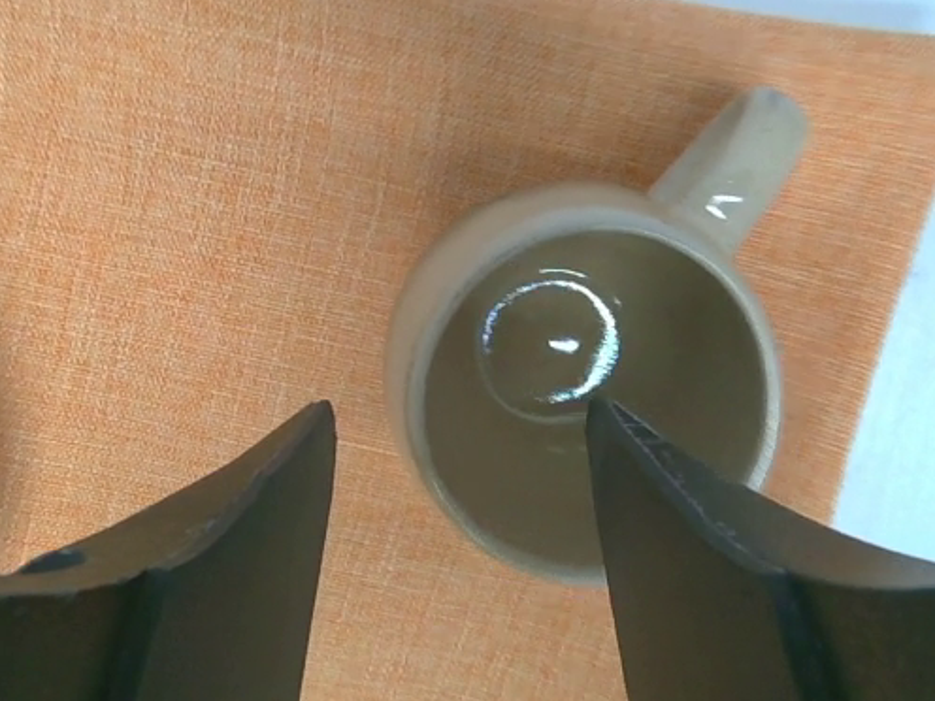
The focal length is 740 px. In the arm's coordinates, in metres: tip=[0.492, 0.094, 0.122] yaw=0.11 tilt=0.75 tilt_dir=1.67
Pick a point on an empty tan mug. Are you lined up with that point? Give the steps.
Empty tan mug: pixel (587, 345)
Where the gripper would land if it went straight down: (462, 356)
Gap right in the image ≈ 0.040 m
Gap up in the image ≈ 0.002 m
Image right, in the arm's axes = (cos(yaw), sin(yaw)) = (cos(0.11), sin(0.11)) = (0.994, 0.110)
Image up, in the arm's axes = (-sin(yaw), cos(yaw)) = (-0.110, 0.994)
Move = gap right * image right + gap up * image up = 0.040 * (0.994, 0.110) + 0.002 * (-0.110, 0.994) = (0.040, 0.006) m
Goal = tip + move = (0.492, 0.094) + (0.040, 0.006) = (0.532, 0.100) m
Distance to move = sqrt(0.040^2 + 0.006^2) = 0.040 m
Lined up (within 0.02 m)? 0.040 >= 0.02, so no
